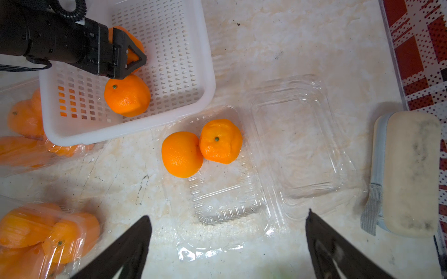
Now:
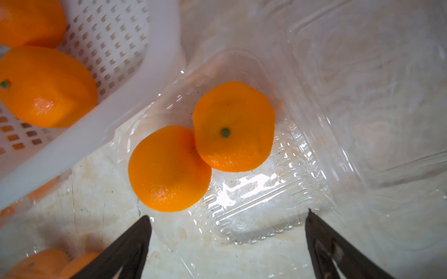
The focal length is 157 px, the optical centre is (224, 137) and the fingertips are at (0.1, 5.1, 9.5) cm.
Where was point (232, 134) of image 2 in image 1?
[220, 140]
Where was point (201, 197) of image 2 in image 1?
[193, 172]
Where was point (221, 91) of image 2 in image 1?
[219, 120]
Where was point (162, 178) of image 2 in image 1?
[181, 150]
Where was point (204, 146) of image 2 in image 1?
[205, 143]
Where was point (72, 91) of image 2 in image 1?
[141, 100]
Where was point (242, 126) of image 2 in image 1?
[225, 138]
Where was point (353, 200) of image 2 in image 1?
[278, 204]
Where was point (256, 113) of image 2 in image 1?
[232, 135]
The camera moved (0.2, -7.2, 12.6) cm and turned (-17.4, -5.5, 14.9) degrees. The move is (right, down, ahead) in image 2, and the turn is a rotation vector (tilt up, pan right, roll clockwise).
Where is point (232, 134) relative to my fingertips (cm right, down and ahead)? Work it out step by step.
Match in image 1: (220, 140)
Lens distortion: small
Without the rotation = (220, 140) rotated by (17.4, 5.5, -14.9) degrees = (230, 91)
Parallax in y = 91 − 134 = -43 px
Pixels from centre = 91 − 137 = -46 px
Depth = (focal length × move down − pixels from centre × move ahead) / parallax = (157 × (-7.2) − (-46) × 12.6) / (-43) = (-1130.4 − (-579.6)) / (-43) = -550.8 / (-43) = 12.8 cm
Right of the camera = (x − centre x) × depth / focal length = (232 − 224) × 12.8 / 157 = 0.7 cm
Down from the camera = (y − centre y) × depth / focal length = (134 − 137) × 12.8 / 157 = -0.2 cm
Offset = (right, down, depth) − fingertips = (0.7, -0.2, 12.8) − (0.1, 5.1, 9.5) = (0.6, -5.3, 3.3) cm
Between the fingers? no
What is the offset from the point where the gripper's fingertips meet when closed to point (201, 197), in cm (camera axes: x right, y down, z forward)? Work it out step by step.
Match in image 1: (193, 172)
Lens distortion: small
Without the rotation = (193, 172) rotated by (17.4, 5.5, -14.9) degrees = (213, 129)
Parallax in y = 129 − 197 = -68 px
Pixels from centre = 129 − 137 = -8 px
Depth = (focal length × move down − pixels from centre × move ahead) / parallax = (157 × (-7.2) − (-8) × 12.6) / (-68) = (-1130.4 − (-100.8)) / (-68) = -1029.6 / (-68) = 15.1 cm
Right of the camera ≈ -2.3 cm
Down from the camera ≈ 5.4 cm
Offset = (right, down, depth) − fingertips = (-2.3, 5.4, 15.1) − (0.1, 5.1, 9.5) = (-2.4, 0.3, 5.6) cm
Between the fingers? no
